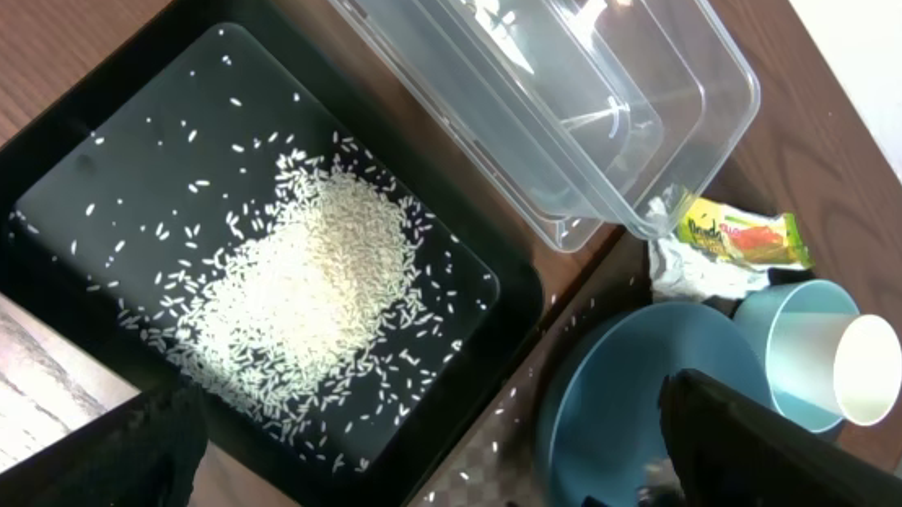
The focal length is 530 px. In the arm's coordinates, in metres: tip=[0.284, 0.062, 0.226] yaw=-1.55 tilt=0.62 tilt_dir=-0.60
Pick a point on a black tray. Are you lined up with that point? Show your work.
Black tray: pixel (36, 178)
Where the gripper would land, going straight down: (274, 282)
Error right in the picture ≈ -0.119 m
Error up in the picture ≈ 0.056 m
Picture right, in the arm's axes = (cos(yaw), sin(yaw)) = (cos(-1.55), sin(-1.55)) = (0.021, -1.000)
Picture up, in the arm's axes = (-sin(yaw), cos(yaw)) = (1.000, 0.021)
Move = error right · picture right + error up · picture up = -0.119 · (0.021, -1.000) + 0.056 · (1.000, 0.021) = (0.054, 0.120) m
Goal = tip + move = (0.284, 0.062) + (0.054, 0.120) = (0.338, 0.182) m
Distance to move = √(0.054² + 0.120²) = 0.132 m
Lined up (within 0.02 m)? 0.132 ≥ 0.02, so no
